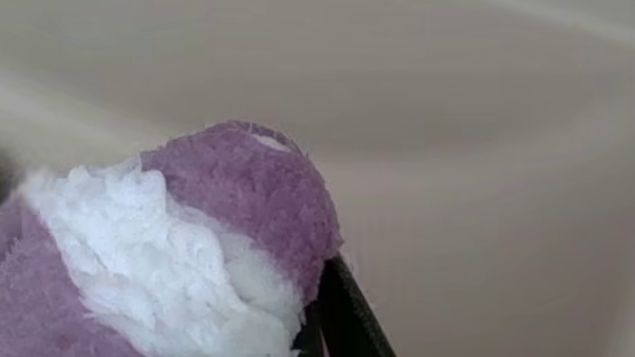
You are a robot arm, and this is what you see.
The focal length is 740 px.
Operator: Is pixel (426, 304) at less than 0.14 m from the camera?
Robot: no
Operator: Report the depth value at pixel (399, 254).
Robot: Pixel (399, 254) sits about 0.289 m away.
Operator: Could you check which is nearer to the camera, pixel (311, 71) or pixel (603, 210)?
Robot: pixel (603, 210)
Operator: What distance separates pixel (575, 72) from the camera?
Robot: Roughly 0.233 m from the viewpoint.
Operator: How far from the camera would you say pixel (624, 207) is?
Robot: Depth: 0.231 m.
